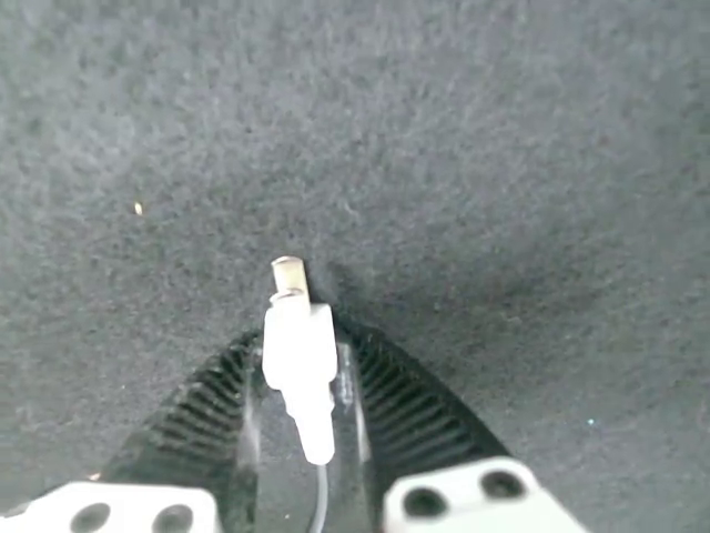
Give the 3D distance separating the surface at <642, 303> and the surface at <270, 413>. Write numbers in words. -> eleven centimetres
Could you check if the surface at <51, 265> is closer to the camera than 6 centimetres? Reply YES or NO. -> NO
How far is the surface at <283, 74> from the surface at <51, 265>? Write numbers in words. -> eight centimetres
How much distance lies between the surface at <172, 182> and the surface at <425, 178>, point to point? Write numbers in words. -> six centimetres
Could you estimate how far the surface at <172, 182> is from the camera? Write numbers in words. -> twelve centimetres
